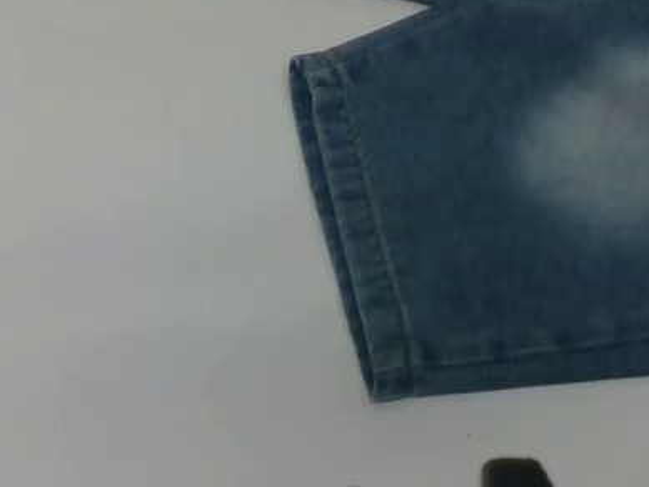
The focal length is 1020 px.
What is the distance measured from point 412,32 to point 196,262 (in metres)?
0.149

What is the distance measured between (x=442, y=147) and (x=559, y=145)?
51 millimetres

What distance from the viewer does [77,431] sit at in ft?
1.332

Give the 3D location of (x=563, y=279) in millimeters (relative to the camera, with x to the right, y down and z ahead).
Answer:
(99, 15, 420)

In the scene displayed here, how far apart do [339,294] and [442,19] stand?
0.479 feet

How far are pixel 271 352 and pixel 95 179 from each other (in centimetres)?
11.9

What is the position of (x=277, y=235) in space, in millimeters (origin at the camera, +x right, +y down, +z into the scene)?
(-20, -3, 439)

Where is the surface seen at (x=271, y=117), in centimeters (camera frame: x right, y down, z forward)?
(-2.4, -5.7, 46.9)

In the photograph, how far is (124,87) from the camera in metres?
0.487

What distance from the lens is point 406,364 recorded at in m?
0.407

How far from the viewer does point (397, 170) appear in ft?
1.468

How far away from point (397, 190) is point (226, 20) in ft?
0.417

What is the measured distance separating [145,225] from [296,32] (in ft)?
0.393

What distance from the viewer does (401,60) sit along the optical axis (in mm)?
473

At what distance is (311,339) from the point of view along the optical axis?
0.415 metres

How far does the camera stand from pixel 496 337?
41.1 centimetres

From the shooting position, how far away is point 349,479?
0.386 meters

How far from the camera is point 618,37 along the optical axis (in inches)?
18.26
